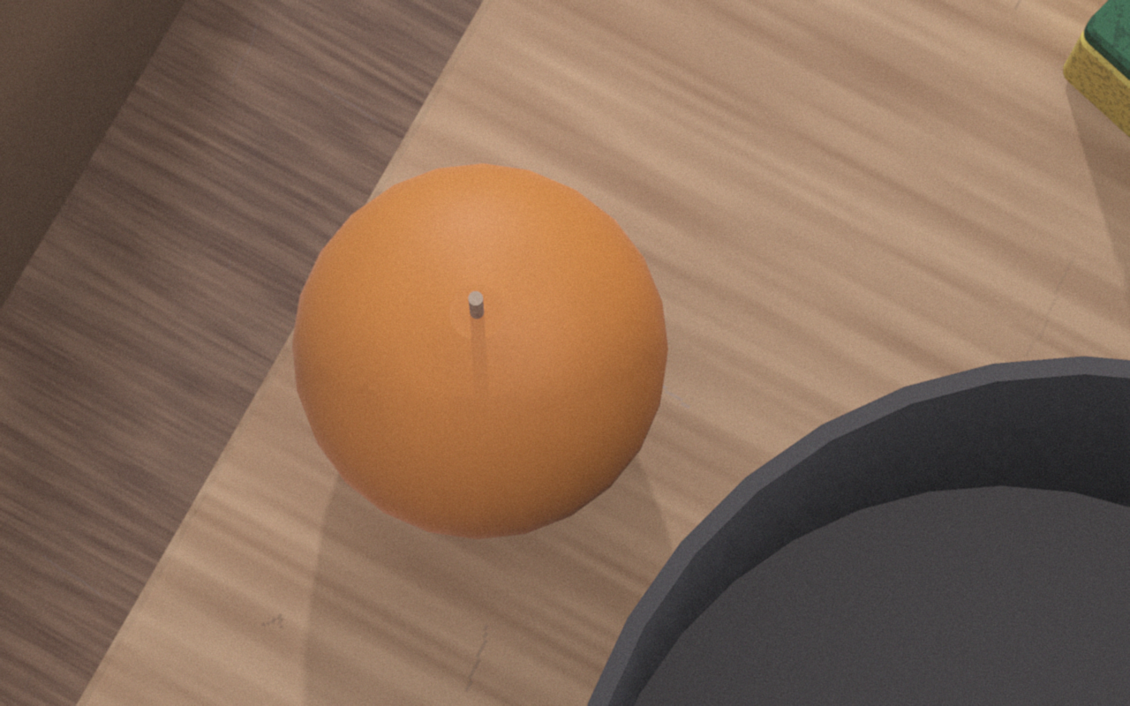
viewer distance to the point at (407, 316):
51.7cm.
viewer distance to the point at (406, 259):
52.0cm.
the point at (590, 416) compared to the point at (292, 313), nearer:
The point at (590, 416).
